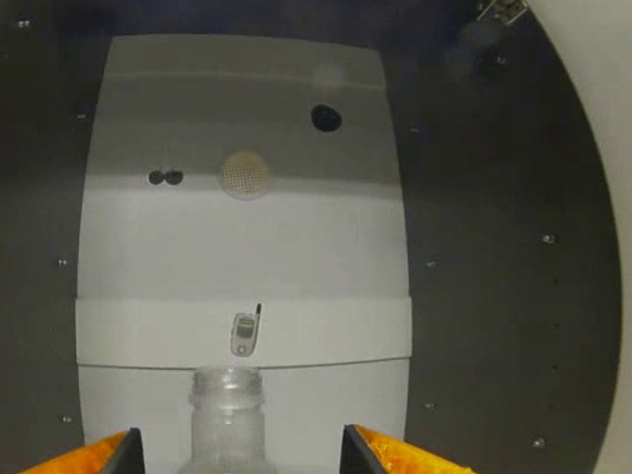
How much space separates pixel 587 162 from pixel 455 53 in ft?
0.623

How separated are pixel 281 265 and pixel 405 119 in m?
0.232

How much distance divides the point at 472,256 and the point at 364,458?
0.235m

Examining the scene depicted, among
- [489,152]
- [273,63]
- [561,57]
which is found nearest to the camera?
[561,57]

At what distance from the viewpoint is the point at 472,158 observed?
0.312 m

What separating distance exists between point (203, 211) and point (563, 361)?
33.8 cm

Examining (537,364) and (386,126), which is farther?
(386,126)

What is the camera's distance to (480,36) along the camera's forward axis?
274 millimetres

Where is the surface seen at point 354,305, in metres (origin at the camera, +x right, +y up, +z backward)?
(0.040, -0.077, -0.397)

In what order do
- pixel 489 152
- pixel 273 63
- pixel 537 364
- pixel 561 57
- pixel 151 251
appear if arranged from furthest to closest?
pixel 273 63, pixel 151 251, pixel 489 152, pixel 537 364, pixel 561 57

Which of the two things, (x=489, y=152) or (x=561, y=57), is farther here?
(x=489, y=152)

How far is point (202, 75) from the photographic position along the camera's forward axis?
42.4 centimetres

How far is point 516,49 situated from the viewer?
23.6 centimetres

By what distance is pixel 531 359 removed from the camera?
230 mm

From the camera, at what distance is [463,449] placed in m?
0.282

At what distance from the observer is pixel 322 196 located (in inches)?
16.52

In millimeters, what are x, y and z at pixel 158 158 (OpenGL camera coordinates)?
(-159, 93, -382)

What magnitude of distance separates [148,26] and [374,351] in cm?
49.5

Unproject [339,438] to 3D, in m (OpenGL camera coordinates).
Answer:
(0.031, -0.231, -0.363)

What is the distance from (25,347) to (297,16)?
0.466 metres

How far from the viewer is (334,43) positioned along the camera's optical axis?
1.571 ft

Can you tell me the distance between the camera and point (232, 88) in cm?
42.9

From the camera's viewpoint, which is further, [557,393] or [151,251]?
[151,251]
